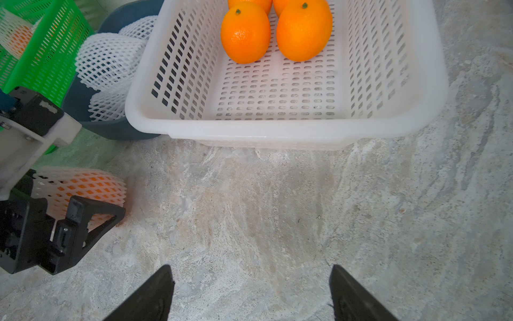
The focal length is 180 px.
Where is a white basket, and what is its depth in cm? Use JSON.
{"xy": [371, 88], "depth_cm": 18.7}
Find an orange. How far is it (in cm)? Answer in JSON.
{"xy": [305, 22], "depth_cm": 23.2}
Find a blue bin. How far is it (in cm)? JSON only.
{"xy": [116, 129], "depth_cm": 26.6}
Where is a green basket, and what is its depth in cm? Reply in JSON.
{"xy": [43, 71], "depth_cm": 32.1}
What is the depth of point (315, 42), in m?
0.24
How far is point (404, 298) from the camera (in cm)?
17.1
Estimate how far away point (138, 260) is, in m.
0.24
